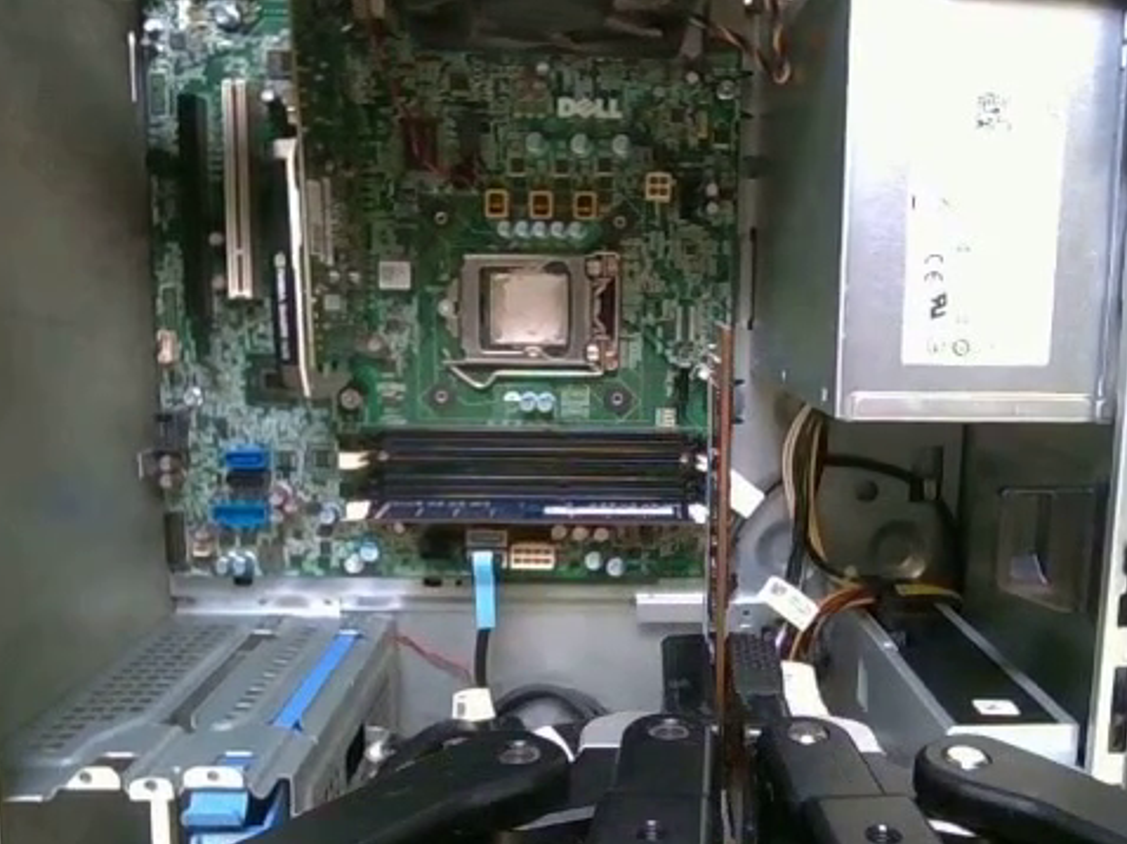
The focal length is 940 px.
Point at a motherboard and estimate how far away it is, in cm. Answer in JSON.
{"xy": [444, 269], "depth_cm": 39.4}
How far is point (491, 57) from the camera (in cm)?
38.4
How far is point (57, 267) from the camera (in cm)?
32.6
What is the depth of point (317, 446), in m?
0.401
